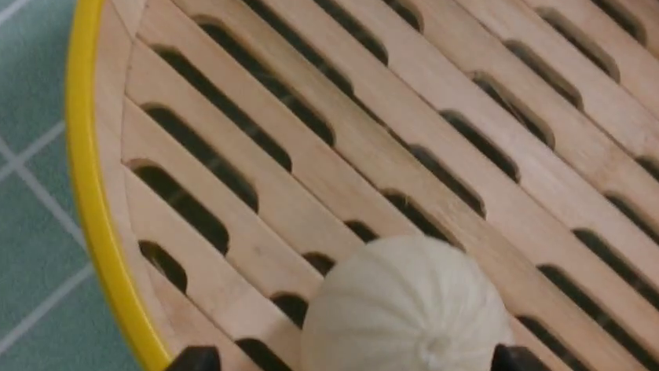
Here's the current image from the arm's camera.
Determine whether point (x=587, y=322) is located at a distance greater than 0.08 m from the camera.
yes
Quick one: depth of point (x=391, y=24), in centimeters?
I'd estimate 21.4 cm.
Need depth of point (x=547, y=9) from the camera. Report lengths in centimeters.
21.9 cm or so.
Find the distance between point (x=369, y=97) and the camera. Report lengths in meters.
Approximately 0.209 m.
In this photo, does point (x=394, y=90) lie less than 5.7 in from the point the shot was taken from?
no
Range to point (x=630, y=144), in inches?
Approximately 8.2 in.
